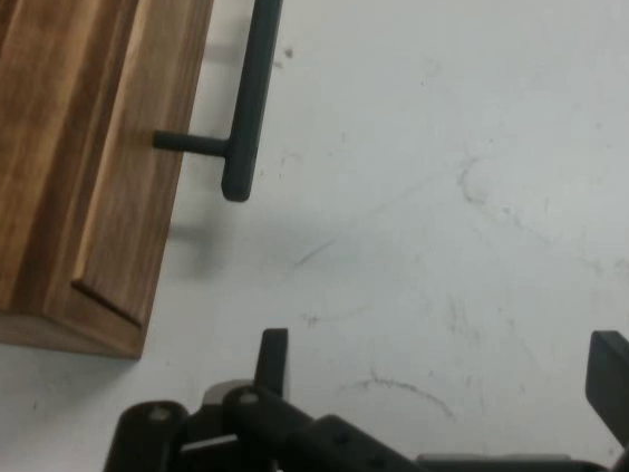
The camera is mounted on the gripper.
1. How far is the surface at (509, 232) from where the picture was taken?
About 16.7 in from the camera.
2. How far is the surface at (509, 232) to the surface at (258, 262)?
6.3 in
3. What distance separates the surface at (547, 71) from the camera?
About 18.0 in.
